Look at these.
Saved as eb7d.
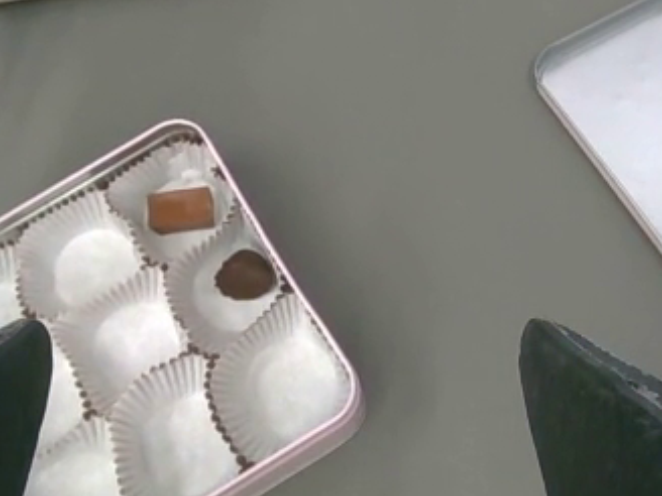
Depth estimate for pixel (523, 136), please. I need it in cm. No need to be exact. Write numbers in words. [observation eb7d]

forty-five centimetres

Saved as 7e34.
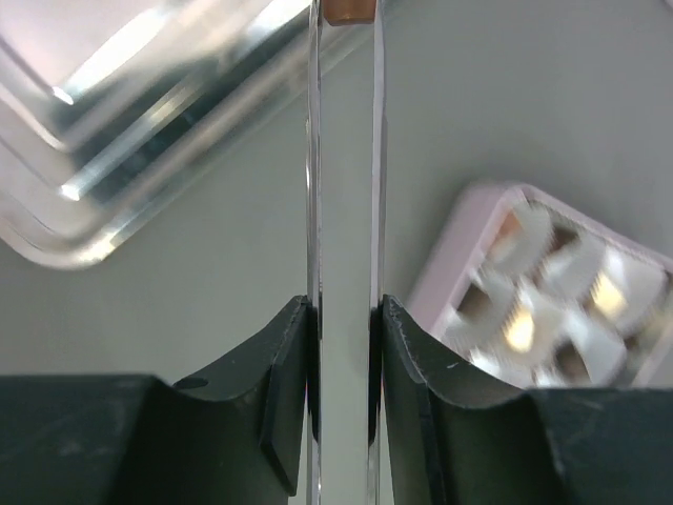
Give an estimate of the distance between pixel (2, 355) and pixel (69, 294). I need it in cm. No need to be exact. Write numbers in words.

seven centimetres

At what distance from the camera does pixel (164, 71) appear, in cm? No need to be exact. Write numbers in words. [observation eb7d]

forty-nine centimetres

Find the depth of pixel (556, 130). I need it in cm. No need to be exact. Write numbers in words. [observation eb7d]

forty-five centimetres

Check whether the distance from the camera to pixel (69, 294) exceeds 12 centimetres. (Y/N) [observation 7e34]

Y

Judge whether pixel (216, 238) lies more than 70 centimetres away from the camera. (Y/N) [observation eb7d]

N

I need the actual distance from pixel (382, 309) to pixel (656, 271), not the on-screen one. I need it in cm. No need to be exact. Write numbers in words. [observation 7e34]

thirty-two centimetres

